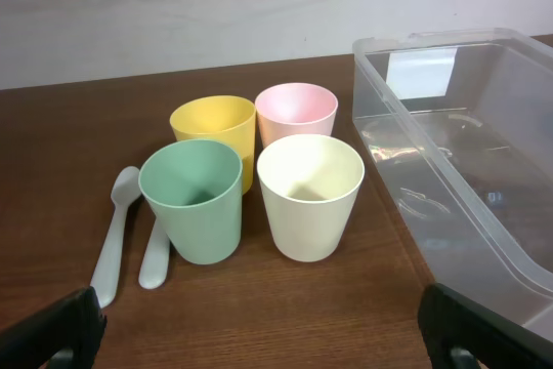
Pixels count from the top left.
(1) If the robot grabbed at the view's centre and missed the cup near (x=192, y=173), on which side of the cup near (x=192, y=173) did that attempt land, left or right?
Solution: right
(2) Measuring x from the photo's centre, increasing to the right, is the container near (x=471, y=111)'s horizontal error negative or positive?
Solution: positive
